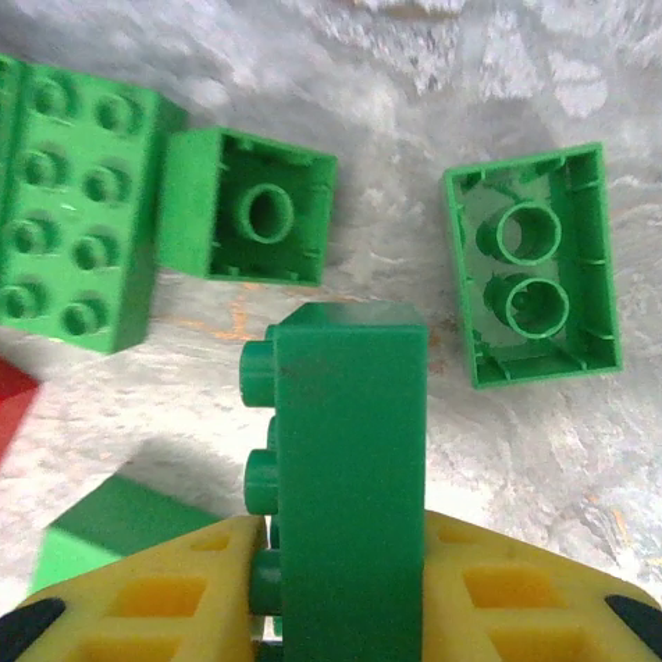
The green brick seen at (248, 198) has a width of 0.040 m.
The green lego seen at (529, 216) lies at a distance from the green brick seen at (248, 198) of about 0.064 m.
The photo places the green brick seen at (248, 198) at a depth of 0.119 m.
